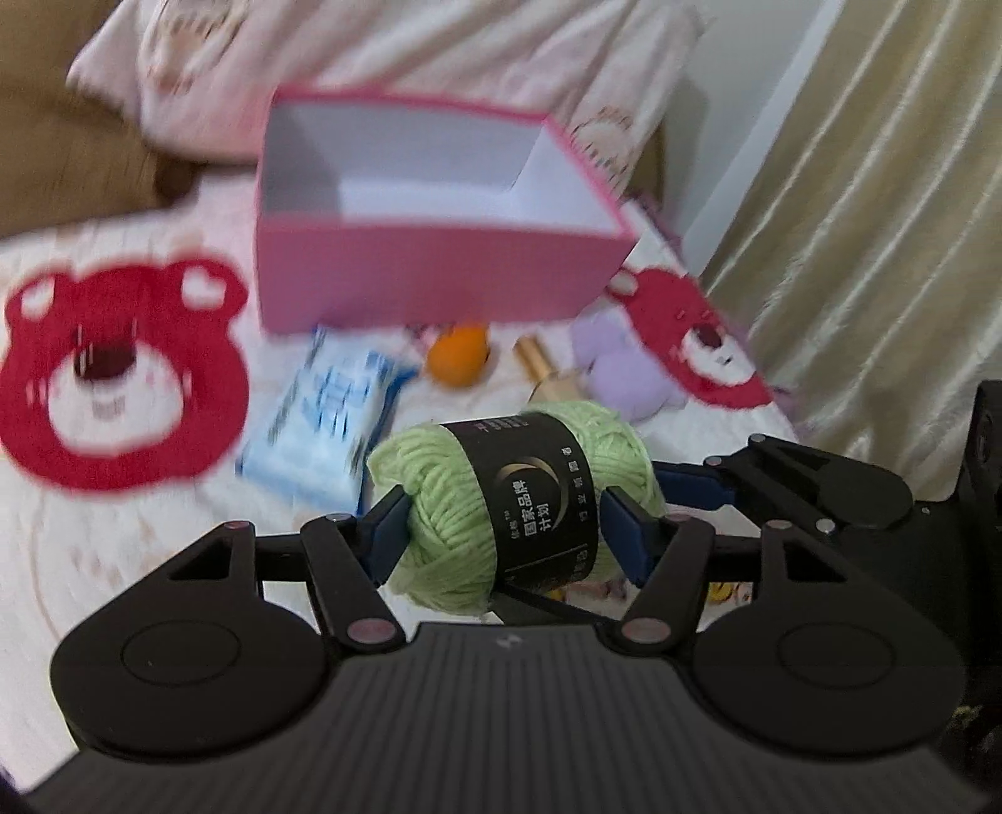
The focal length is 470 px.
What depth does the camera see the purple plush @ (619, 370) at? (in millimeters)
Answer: 373 mm
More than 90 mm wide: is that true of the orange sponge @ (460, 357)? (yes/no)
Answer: No
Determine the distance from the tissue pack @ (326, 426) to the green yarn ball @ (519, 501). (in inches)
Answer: 7.2 in
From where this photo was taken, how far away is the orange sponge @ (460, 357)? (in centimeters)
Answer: 33.1 cm
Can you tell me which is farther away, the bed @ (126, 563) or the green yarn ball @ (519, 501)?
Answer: The bed
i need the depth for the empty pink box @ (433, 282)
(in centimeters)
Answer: 33.8 cm
